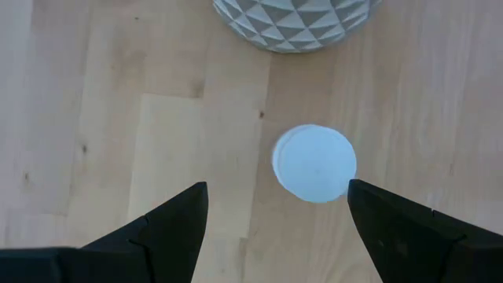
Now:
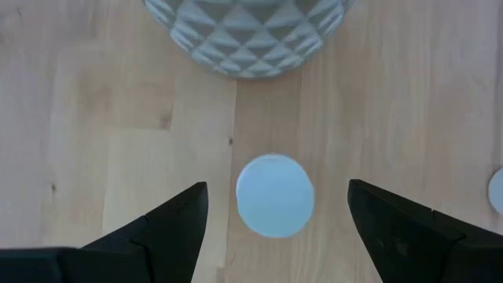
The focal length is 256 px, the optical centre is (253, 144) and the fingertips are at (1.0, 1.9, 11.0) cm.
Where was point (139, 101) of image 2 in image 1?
[172, 69]
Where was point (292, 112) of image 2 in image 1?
[324, 88]
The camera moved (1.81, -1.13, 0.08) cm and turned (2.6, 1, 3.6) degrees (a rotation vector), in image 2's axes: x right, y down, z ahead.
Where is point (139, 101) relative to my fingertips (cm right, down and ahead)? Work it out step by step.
Match in image 1: (172, 69)
Lens distortion: small
With the camera's turn undone = (172, 69) rotated by (-2.6, -1, -3.6) degrees = (164, 86)
Disparity in x = 164 - 139 = 25 px
Pixels from centre = 164 - 253 = -89 px
Depth = (focal length · move right - pixels from centre · move ahead) / disparity = (256 · 1.81 - (-89) · 0.08) / 25 = (463.36 - (-7.12)) / 25 = 470.48 / 25 = 18.8 cm
Right of the camera = (x - centre x) · depth / focal length = (139 - 253) · 18.8 / 256 = -8.4 cm
Down from the camera = (y - centre y) · depth / focal length = (101 - 144) · 18.8 / 256 = -3.2 cm
From the fingertips = (right, down, depth) - fingertips = (-8.4, -3.2, 18.8) - (1.0, 1.9, 11.0) = (-9.4, -5.1, 7.8) cm
Between the fingers? no
